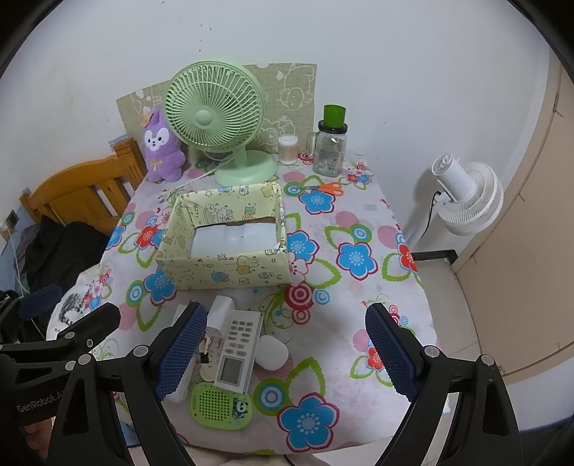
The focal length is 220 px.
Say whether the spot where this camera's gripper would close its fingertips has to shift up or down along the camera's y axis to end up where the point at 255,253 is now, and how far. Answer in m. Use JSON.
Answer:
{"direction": "up", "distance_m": 0.026}

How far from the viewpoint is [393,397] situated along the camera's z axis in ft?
0.797

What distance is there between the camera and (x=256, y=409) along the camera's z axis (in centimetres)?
24.6

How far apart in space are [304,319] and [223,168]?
0.444 meters

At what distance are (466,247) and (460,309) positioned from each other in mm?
395

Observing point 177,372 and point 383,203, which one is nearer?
point 177,372

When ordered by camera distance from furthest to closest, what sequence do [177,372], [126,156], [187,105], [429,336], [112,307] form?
[126,156]
[187,105]
[429,336]
[112,307]
[177,372]

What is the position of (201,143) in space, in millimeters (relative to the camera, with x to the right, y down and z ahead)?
(-177, -216, 406)

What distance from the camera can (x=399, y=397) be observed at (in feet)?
0.793

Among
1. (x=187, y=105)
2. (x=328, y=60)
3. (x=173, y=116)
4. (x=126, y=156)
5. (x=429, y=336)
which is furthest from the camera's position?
(x=126, y=156)

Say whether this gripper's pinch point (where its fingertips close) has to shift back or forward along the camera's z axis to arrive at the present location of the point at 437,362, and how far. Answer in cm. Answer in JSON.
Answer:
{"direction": "back", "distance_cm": 7.0}

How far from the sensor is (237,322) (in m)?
0.299

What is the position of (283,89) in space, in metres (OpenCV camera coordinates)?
(-0.003, -0.420, 0.485)

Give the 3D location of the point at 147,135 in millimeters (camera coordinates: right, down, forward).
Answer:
(-391, -312, 478)

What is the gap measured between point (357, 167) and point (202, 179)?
0.440m

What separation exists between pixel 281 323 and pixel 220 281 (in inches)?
4.56

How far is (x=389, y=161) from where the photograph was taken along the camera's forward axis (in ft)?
2.212

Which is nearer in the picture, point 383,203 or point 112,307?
point 112,307

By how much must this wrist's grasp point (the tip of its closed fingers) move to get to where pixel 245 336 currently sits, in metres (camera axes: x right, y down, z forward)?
(-0.055, 0.088, 0.152)

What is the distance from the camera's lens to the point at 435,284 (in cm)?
114.3

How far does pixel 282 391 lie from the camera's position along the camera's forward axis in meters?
0.262

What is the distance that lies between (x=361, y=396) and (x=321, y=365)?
8.0cm

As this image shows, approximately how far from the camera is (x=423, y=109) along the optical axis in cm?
50.1

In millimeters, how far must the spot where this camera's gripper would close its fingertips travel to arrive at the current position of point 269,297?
234

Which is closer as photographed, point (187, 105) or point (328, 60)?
point (187, 105)

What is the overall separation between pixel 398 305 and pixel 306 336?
6.58 inches

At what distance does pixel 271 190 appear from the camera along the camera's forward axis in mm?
387
